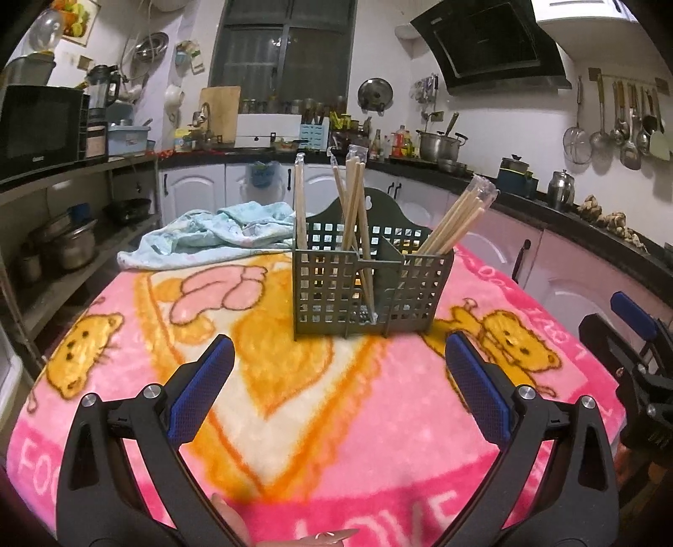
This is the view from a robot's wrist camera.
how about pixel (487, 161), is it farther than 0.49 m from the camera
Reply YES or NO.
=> YES
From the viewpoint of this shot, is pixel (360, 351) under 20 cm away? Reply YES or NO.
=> NO
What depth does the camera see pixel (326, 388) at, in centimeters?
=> About 22.6 cm
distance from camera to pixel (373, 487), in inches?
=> About 5.3 in
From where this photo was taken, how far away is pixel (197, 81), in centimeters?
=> About 139.1 cm
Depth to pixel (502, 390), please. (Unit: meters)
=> About 0.065 m
